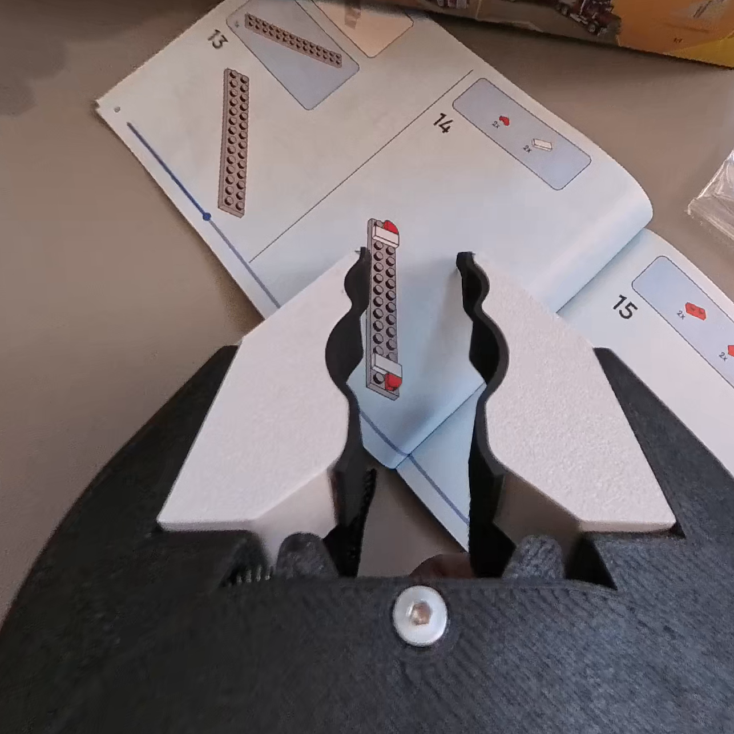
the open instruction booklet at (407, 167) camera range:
16.5 cm
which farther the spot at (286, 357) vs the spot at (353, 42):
the spot at (353, 42)
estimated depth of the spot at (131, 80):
18.9 cm
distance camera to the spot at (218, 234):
17.9 cm
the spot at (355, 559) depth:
17.0 cm
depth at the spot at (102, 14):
19.2 cm
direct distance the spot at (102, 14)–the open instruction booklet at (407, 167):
15.2 cm
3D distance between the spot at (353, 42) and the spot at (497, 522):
18.5 cm
